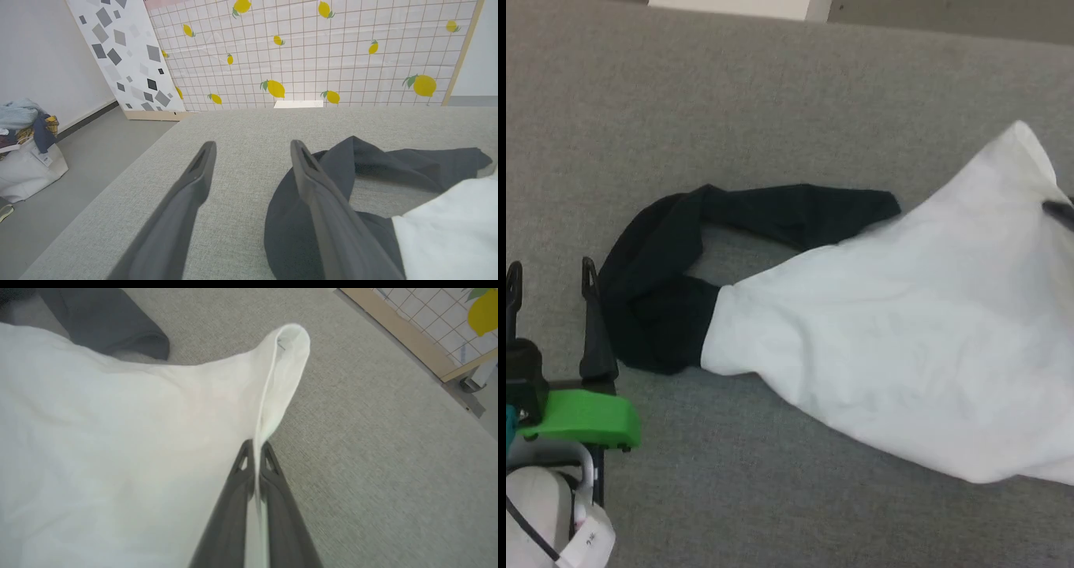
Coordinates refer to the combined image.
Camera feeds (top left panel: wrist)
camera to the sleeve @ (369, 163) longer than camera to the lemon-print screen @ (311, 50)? no
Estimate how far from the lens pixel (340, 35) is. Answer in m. The depth is 0.747 m.
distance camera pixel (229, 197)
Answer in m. Depth: 0.241 m.
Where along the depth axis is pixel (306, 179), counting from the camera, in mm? Somewhere near 89 mm.
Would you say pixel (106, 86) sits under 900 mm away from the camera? no
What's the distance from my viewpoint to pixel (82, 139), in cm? Roughly 139.5 cm from the viewpoint.
